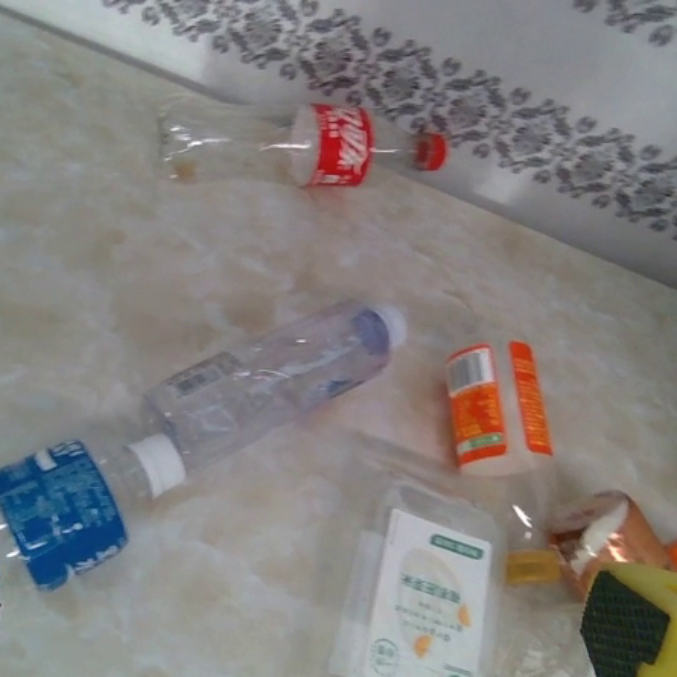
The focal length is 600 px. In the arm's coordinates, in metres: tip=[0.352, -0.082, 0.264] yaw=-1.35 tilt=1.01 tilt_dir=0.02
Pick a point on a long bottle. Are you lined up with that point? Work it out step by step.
Long bottle: pixel (52, 521)
Going straight down, the gripper lands at: (135, 673)
Offset right in the picture ~ -0.049 m
Offset up in the picture ~ 0.058 m
Picture right, in the arm's axes = (cos(yaw), sin(yaw)) = (cos(-1.35), sin(-1.35)) = (0.219, -0.976)
Picture up, in the arm's axes = (-sin(yaw), cos(yaw)) = (0.976, 0.219)
Move = offset right * picture right + offset up * picture up = -0.049 * (0.219, -0.976) + 0.058 * (0.976, 0.219) = (0.046, 0.061) m
Target = tip + move = (0.352, -0.082) + (0.046, 0.061) = (0.398, -0.021) m
Distance to move = sqrt(0.046**2 + 0.061**2) = 0.076 m
Lined up (within 0.02 m)? 0.076 >= 0.02, so no
